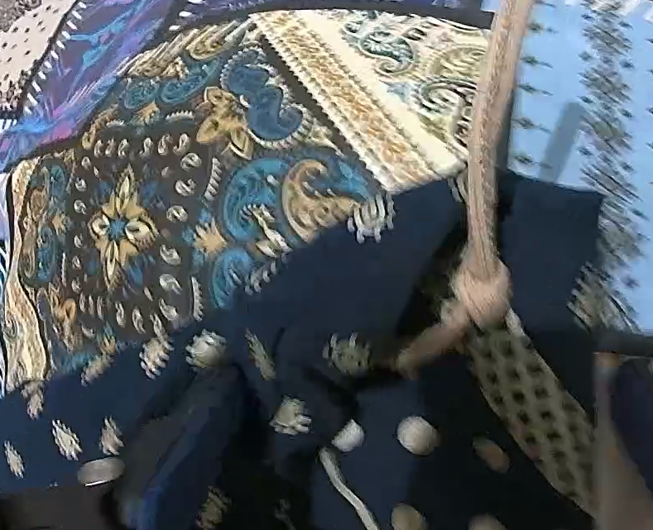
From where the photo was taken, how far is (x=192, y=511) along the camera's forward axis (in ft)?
0.267

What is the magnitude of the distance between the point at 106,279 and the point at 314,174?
0.086 m

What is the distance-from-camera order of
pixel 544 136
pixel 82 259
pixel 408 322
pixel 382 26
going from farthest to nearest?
pixel 82 259 → pixel 382 26 → pixel 544 136 → pixel 408 322

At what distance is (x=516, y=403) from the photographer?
0.092 m

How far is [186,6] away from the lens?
217 millimetres

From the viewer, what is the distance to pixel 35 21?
0.363 meters

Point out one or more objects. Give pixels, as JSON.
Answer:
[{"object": "beige knotted drawstring", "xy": [482, 180]}]

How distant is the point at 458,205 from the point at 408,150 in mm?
40

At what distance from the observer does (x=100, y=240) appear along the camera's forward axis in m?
0.173

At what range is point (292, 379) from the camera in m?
0.102

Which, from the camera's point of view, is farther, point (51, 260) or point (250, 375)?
point (51, 260)

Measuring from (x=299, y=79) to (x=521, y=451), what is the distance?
122mm

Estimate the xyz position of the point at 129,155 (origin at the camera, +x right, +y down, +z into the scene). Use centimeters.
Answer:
(-7.3, -3.8, 17.3)

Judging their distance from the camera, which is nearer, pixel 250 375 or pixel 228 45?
pixel 250 375

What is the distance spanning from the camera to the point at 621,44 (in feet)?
0.457

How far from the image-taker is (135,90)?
0.623 feet

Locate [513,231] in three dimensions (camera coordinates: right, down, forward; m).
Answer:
(0.037, -0.006, 0.096)

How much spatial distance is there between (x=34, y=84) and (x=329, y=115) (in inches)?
12.41
